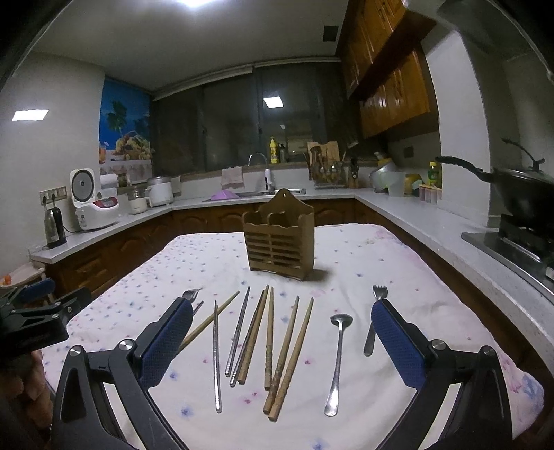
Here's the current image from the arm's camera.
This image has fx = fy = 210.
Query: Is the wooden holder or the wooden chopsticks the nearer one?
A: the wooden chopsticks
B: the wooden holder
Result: A
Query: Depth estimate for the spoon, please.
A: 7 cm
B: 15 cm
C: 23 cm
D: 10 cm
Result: C
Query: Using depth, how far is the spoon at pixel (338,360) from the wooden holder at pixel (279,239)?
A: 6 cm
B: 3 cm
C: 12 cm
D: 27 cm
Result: D
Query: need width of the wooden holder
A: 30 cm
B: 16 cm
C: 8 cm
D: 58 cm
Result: B
